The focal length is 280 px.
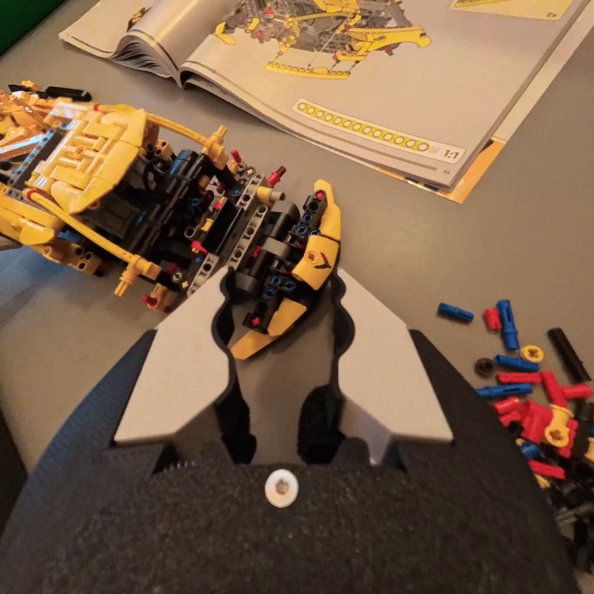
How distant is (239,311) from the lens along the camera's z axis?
169mm

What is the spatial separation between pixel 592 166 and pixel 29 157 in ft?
1.075

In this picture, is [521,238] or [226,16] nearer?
[521,238]

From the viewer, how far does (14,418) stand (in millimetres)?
178

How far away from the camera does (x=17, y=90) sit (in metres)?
0.311

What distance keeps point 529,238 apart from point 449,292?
50mm

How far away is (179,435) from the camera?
0.200 feet

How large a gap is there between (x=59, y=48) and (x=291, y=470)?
0.550 metres

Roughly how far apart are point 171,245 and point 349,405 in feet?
0.469

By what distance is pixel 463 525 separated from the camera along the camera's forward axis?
0.151 feet

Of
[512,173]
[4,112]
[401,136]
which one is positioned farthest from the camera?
[4,112]

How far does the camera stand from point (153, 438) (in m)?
0.060

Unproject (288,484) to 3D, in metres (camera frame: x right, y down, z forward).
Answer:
(-0.002, 0.035, 0.052)

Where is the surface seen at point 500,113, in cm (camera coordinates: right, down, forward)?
(12.5, -11.3, 17.7)

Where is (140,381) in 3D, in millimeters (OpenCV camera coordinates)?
(-42, 23, 72)

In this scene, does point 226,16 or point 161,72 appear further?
point 161,72

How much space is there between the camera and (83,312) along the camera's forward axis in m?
0.197

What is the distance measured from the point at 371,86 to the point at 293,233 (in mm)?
145

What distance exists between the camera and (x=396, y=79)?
0.670ft

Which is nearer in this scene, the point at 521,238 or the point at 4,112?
the point at 521,238

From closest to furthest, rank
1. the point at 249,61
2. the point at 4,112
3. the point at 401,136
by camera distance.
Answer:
the point at 401,136, the point at 249,61, the point at 4,112

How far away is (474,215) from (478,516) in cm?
15.5

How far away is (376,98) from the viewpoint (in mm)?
203
